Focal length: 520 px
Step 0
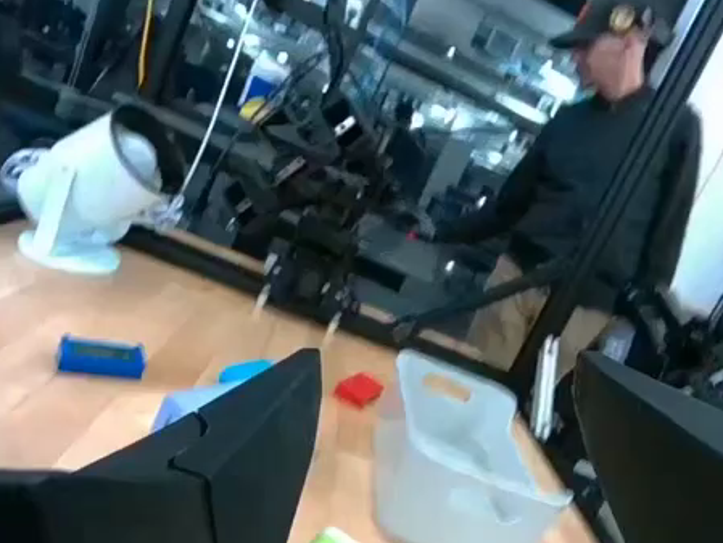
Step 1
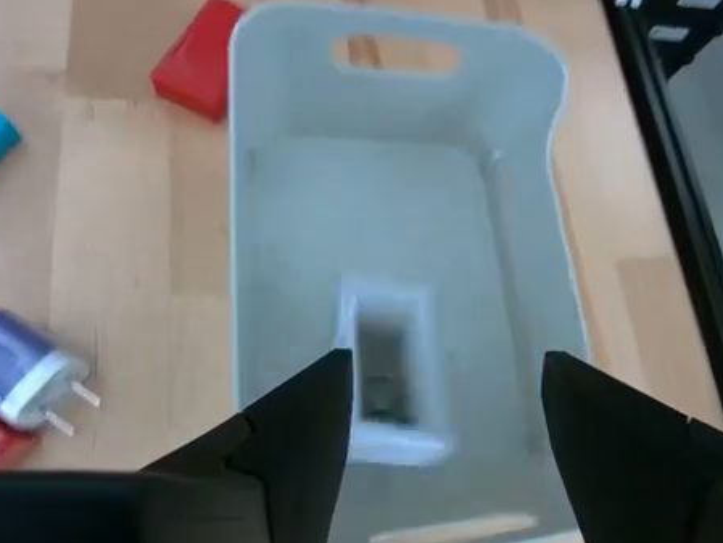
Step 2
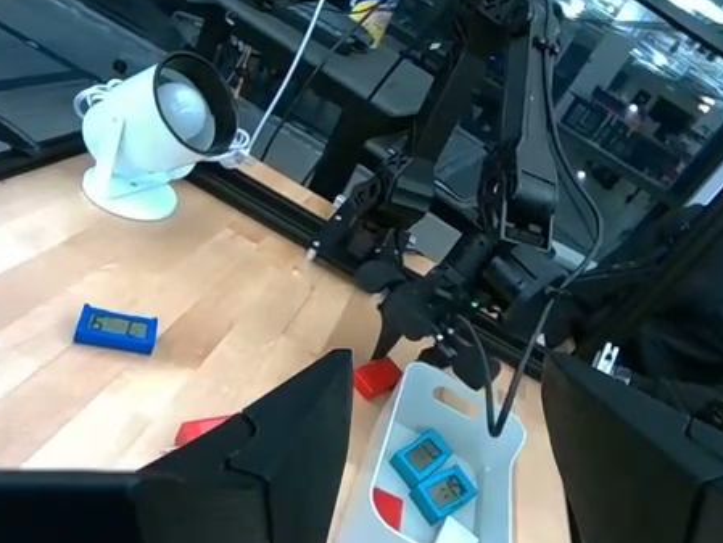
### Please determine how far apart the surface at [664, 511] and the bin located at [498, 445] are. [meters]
0.50 meters

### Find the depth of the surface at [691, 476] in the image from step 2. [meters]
0.06 meters

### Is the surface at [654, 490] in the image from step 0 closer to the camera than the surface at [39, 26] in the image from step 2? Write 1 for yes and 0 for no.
1

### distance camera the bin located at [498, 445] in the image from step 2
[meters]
0.53 meters

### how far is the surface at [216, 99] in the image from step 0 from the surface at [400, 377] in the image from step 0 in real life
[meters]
1.15 meters

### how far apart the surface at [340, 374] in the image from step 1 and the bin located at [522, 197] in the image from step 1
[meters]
0.19 meters

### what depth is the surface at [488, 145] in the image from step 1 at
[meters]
0.27 meters

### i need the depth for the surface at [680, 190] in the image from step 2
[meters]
3.35 meters

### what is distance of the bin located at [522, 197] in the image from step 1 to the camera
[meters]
0.25 meters

